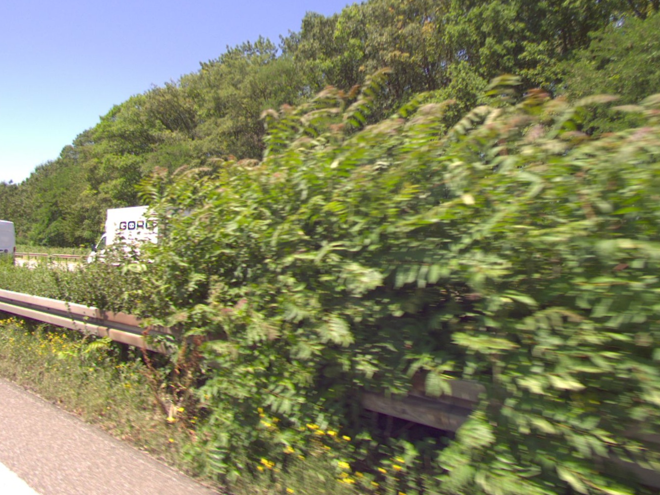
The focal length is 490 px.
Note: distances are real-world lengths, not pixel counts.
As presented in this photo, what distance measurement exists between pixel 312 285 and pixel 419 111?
69.9ft

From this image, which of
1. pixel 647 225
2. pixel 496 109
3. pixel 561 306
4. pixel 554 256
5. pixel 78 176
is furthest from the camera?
pixel 78 176

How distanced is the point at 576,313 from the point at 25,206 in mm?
88489

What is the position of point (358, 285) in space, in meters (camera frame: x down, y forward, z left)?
(0.21, 2.96, -0.16)

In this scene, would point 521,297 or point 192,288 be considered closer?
point 521,297

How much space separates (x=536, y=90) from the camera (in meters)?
2.43

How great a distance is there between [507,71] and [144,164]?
5596cm

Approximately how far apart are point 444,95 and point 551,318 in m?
1.63

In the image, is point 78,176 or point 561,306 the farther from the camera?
point 78,176

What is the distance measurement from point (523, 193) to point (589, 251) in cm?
43

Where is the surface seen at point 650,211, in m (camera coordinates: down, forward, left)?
(-0.15, 2.08, -1.30)

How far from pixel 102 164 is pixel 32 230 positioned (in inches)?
1240

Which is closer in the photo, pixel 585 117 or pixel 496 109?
pixel 496 109

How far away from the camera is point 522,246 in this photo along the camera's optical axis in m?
2.32

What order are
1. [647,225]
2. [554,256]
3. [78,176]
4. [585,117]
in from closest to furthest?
[647,225]
[554,256]
[585,117]
[78,176]

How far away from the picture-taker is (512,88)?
8.12ft

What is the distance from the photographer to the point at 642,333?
201cm

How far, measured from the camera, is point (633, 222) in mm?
2177

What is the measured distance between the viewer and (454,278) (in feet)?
8.25

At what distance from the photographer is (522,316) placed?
2382mm

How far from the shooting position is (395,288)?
292 cm

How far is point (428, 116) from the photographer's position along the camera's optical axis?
112 inches

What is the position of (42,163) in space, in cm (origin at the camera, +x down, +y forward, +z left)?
(-1214, 7069, 4251)
